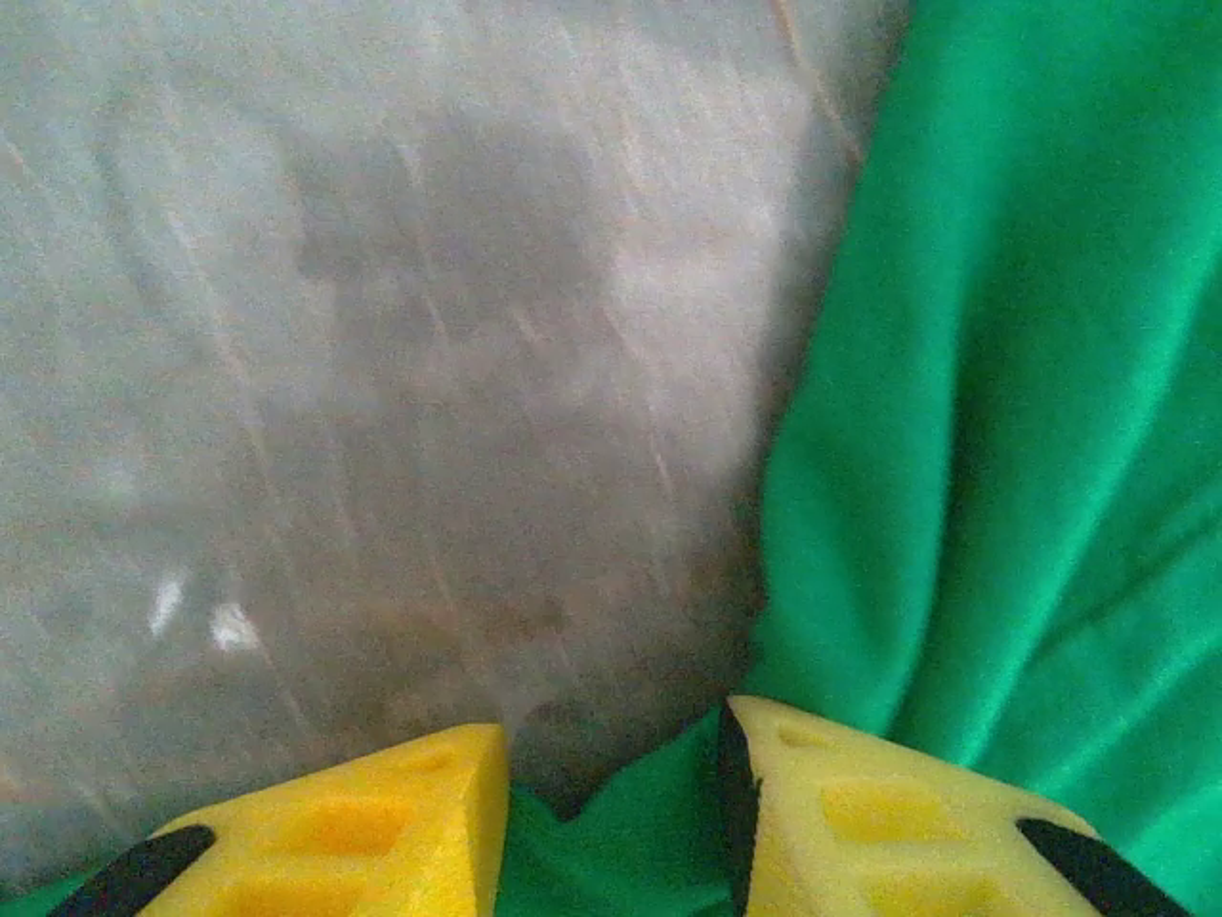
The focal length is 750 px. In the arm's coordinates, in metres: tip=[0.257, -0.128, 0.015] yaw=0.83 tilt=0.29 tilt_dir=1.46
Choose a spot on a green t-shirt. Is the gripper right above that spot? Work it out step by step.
Green t-shirt: at (993, 383)
Where the gripper would land: (600, 710)
Error right in the image ≈ 0.050 m
Error up in the image ≈ 0.042 m
Image right, in the arm's axes = (cos(yaw), sin(yaw)) = (cos(0.83), sin(0.83)) = (0.675, 0.738)
Image up, in the arm's axes = (-sin(yaw), cos(yaw)) = (-0.738, 0.675)
Move = error right × image right + error up × image up = 0.050 × (0.675, 0.738) + 0.042 × (-0.738, 0.675) = (0.003, 0.065) m
Target = tip + move = (0.257, -0.128) + (0.003, 0.065) = (0.260, -0.063) m
Length of the move = √(0.003² + 0.065²) = 0.065 m
Lined up (within 0.02 m)? 0.065 ≥ 0.02, so no
